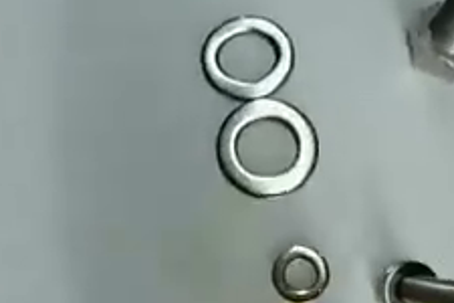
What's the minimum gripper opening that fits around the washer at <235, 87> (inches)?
Roughly 1.3 inches.
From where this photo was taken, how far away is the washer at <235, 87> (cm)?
Roughly 15.6 centimeters.
